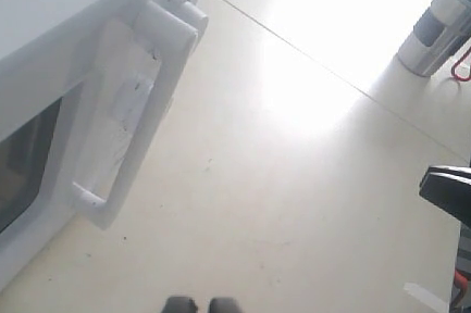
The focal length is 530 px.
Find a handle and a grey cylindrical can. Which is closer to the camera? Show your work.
Handle: pixel (173, 38), depth ≈ 30.2 cm
Grey cylindrical can: pixel (463, 3), depth ≈ 77.9 cm
Comparison: 30.2 < 77.9
Answer: handle
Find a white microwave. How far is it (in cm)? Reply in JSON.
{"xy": [19, 92], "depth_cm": 23.7}
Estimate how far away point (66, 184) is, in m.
0.400
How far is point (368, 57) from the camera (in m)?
0.852
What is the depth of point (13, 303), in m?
0.409
